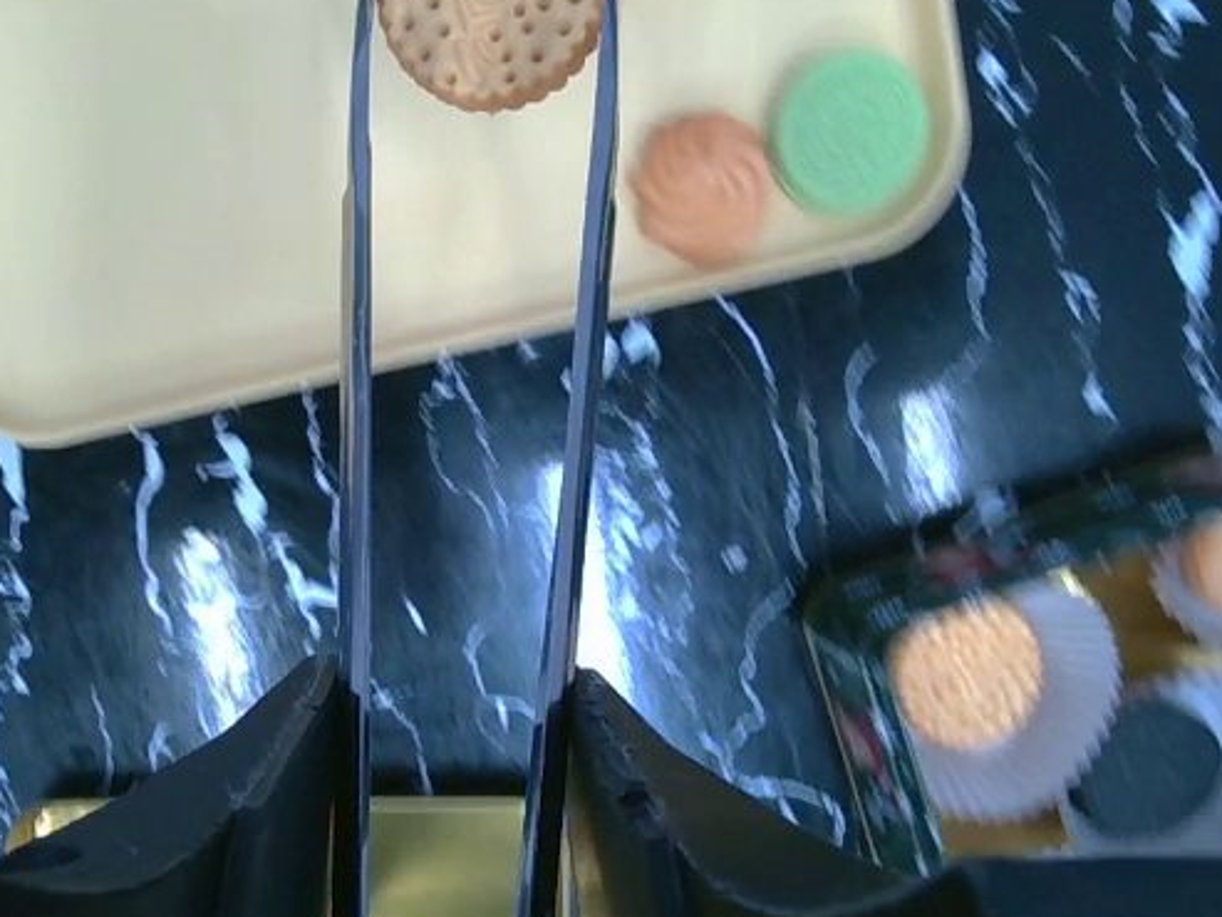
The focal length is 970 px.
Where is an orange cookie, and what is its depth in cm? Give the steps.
Pixel: (492, 35)
Opposite edges: (387, 37), (596, 37)
Span in pixels = 596 − 387 = 209 px
Actual span ≈ 4.3 cm
Distance from the camera = focal length × actual span / span in pixels = 970 × 4.3 / 209 = 20.0 cm
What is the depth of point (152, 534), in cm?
29.6
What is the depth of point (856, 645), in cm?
26.7
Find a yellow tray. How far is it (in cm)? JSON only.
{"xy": [100, 149], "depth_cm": 27.6}
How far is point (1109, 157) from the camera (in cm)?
28.9
